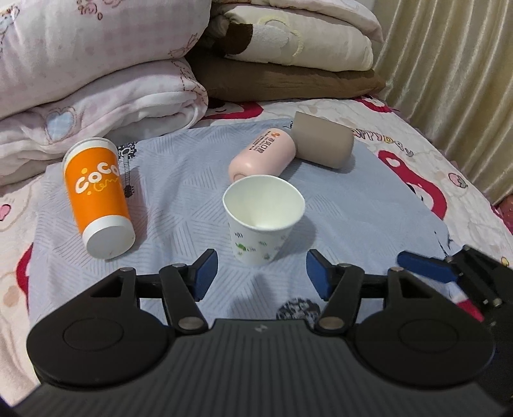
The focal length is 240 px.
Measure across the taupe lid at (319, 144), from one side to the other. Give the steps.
True size ~ 7.5 cm
Edges: (314, 163), (327, 119)
Size in the image = sqrt((327 - 314)**2 + (163 - 119)**2) = 46 px
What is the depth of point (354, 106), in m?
0.667
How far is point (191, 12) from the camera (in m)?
0.283
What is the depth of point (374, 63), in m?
1.029
